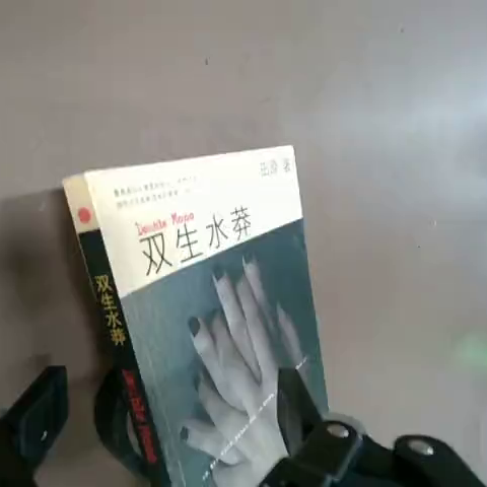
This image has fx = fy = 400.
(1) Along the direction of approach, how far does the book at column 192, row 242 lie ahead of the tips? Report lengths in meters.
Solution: Around 0.042 meters to go.
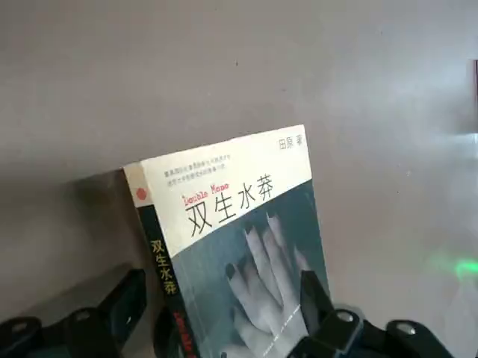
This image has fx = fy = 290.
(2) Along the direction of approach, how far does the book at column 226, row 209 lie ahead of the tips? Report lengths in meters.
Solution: Around 0.029 meters to go.
